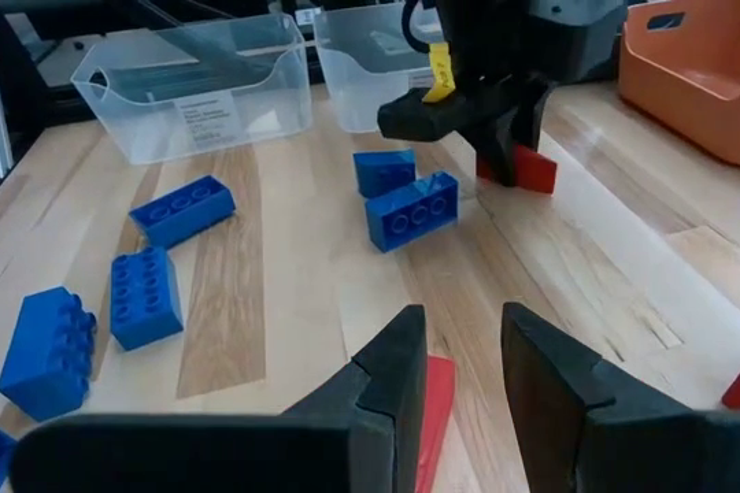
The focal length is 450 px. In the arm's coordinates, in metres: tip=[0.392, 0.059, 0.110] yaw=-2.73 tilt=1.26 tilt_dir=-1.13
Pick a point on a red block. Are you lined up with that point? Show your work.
Red block: at (524, 170)
Going straight down, the gripper lands: below the image
Gap right in the image ≈ 0.062 m
Gap up in the image ≈ 0.234 m
Image right, in the arm's axes = (cos(yaw), sin(yaw)) = (cos(-2.73), sin(-2.73)) = (-0.916, -0.400)
Image up, in the arm's axes = (-sin(yaw), cos(yaw)) = (0.400, -0.916)
Move = gap right × image right + gap up × image up = 0.062 × (-0.916, -0.400) + 0.234 × (0.400, -0.916) = (0.037, -0.239) m
Goal = tip + move = (0.392, 0.059) + (0.037, -0.239) = (0.429, -0.180) m
Length of the move = √(0.037² + (-0.239)²) = 0.242 m
Lined up (within 0.02 m)? 0.242 ≥ 0.02, so no
